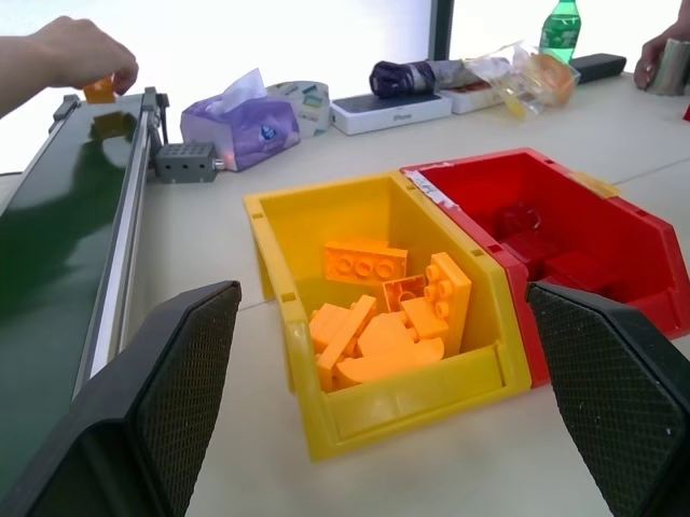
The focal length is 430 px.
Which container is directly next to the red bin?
The yellow bin is directly next to the red bin.

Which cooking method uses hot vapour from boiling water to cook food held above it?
Steaming

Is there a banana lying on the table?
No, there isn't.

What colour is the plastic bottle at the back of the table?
The plastic bottle is green.

closer one? the yellow bin seen at (283, 221) / the surface at (515, 89)
yellow bin seen at (283, 221)

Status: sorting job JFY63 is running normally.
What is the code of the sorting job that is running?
The sorting job's code is JFY63.

